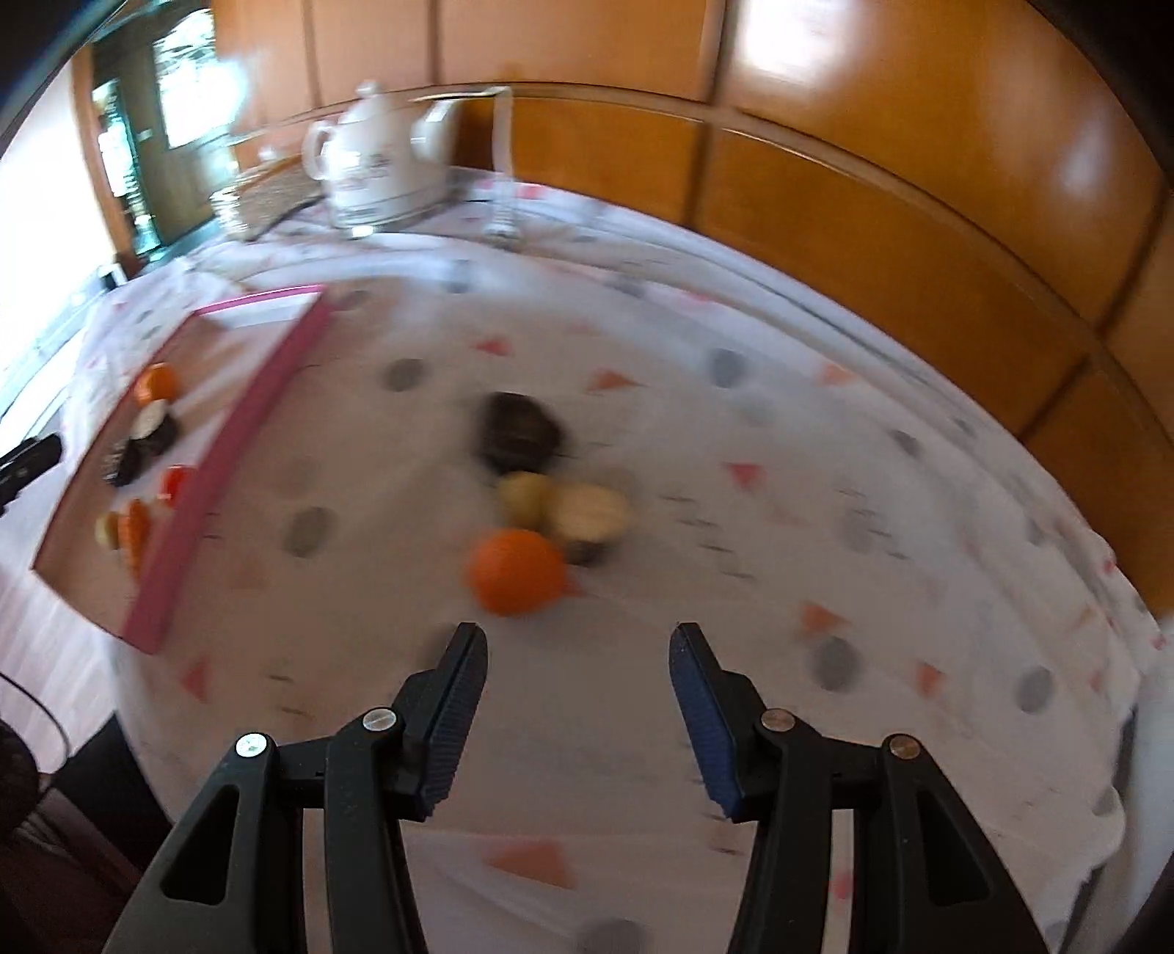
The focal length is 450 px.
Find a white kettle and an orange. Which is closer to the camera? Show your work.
White kettle: pixel (385, 157), depth ≈ 34.1 cm
Orange: pixel (515, 568), depth ≈ 17.8 cm
Comparison: 17.8 < 34.1
Closer: orange
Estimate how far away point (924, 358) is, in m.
0.302
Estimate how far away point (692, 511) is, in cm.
23.9
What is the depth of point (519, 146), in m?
0.396
